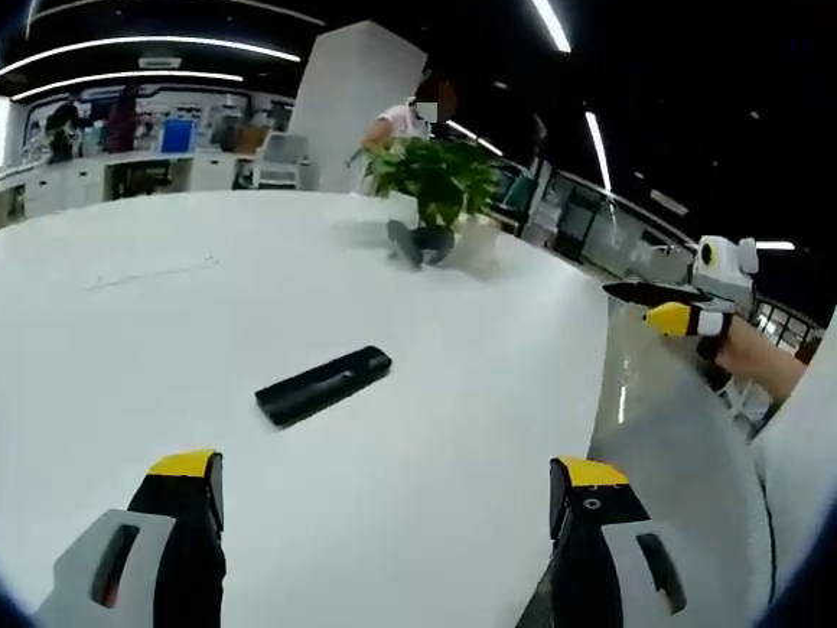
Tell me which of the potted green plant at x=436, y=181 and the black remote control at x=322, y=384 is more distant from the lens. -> the potted green plant
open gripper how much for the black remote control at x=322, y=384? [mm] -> 41 millimetres
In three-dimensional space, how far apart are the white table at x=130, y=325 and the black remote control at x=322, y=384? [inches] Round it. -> 10 inches
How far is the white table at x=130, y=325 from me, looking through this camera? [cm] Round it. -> 26 centimetres
